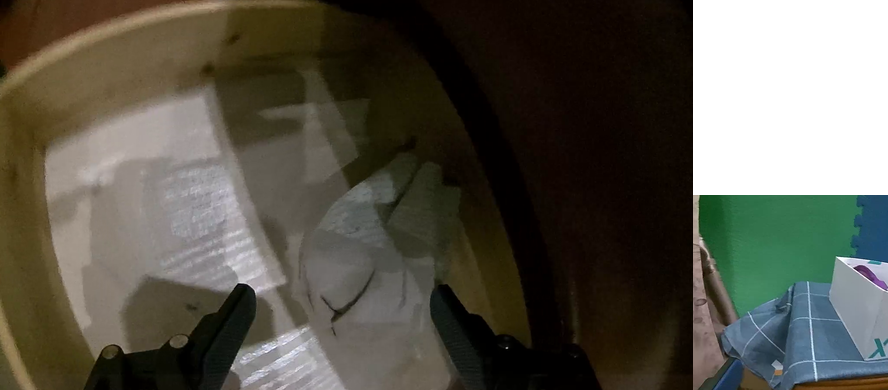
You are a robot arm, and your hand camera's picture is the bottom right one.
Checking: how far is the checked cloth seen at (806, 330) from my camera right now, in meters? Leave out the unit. 0.305
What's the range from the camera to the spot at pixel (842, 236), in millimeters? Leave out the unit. 560
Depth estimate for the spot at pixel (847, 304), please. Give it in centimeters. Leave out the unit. 31.0
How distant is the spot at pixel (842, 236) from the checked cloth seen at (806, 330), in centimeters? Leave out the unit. 39.3
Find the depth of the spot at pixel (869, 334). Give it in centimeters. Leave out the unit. 21.9
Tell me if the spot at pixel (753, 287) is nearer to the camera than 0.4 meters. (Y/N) N
